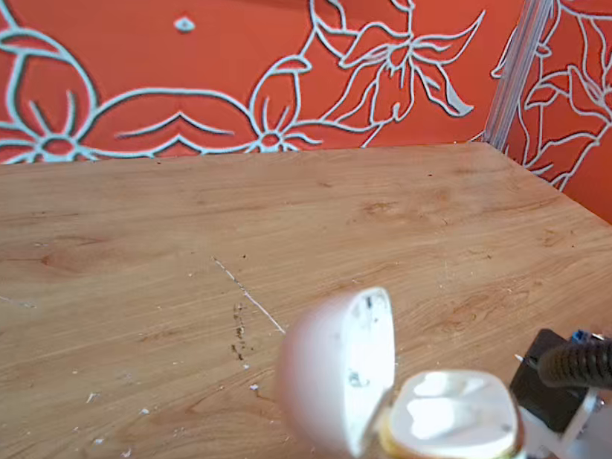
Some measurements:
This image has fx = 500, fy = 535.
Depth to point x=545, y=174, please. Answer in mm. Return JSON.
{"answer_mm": 857}
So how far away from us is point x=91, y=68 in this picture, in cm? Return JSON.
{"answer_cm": 58.7}
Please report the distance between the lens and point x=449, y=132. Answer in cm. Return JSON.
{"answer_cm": 88.1}
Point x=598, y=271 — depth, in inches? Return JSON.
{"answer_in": 22.2}
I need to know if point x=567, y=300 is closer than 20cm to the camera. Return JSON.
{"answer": false}
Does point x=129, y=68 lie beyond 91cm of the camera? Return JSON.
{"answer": false}
